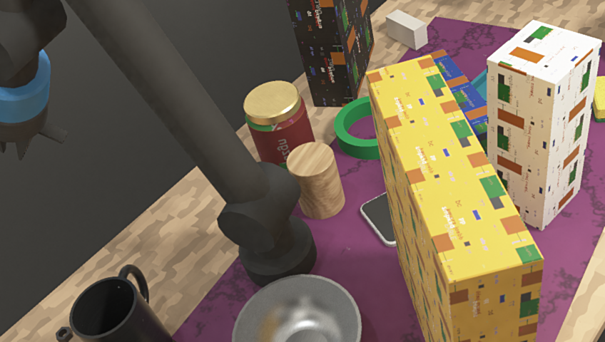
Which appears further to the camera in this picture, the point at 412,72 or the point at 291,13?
the point at 291,13

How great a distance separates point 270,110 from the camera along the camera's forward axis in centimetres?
72.6

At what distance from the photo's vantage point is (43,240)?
216.9 cm

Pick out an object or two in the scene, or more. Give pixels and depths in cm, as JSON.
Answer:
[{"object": "box", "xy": [451, 214], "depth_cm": 35.9}, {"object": "mug", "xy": [113, 308], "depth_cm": 63.4}, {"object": "jar", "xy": [277, 121], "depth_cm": 72.5}, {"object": "nut", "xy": [62, 333], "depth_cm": 68.9}]

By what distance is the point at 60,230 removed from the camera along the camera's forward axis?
218.6 cm

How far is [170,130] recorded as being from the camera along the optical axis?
552 mm

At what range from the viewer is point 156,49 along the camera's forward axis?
0.502 m

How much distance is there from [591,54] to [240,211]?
1.149 feet

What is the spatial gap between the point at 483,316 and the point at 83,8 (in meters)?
0.369

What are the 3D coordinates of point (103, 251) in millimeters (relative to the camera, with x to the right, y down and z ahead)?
(-255, 103, 771)

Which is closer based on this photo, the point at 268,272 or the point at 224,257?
the point at 268,272

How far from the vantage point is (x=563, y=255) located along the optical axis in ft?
2.031

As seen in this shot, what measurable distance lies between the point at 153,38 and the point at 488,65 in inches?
11.74

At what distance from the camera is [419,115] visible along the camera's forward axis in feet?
1.398

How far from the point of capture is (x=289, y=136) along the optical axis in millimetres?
741

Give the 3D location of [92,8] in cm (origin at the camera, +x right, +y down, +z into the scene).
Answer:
(-16.4, -12.7, 47.1)

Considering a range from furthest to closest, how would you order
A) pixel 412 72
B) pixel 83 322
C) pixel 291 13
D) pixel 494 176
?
pixel 291 13, pixel 83 322, pixel 412 72, pixel 494 176

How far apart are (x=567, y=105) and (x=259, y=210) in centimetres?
30.1
